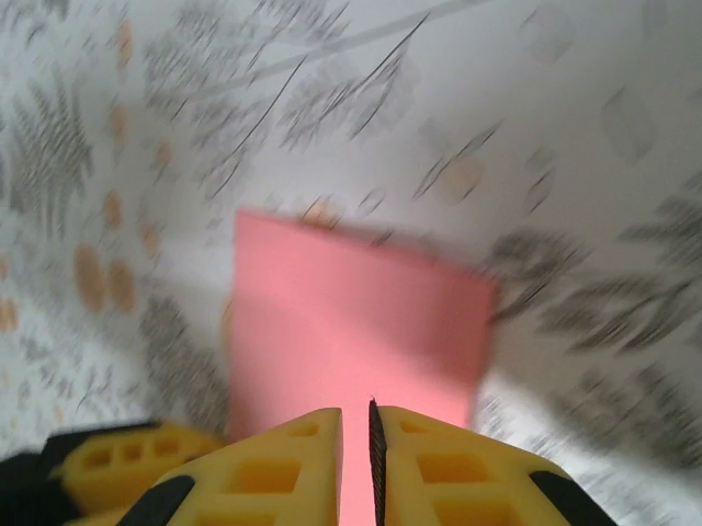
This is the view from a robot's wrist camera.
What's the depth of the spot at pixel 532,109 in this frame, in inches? 3.5 inches.
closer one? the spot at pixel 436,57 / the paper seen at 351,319 The spot at pixel 436,57.
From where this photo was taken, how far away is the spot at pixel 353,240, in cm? 12.3 centimeters.
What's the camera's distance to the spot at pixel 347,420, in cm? 13.4 centimeters.
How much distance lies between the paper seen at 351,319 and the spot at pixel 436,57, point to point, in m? 0.073 meters.
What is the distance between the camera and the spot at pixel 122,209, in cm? 20.8 centimeters.
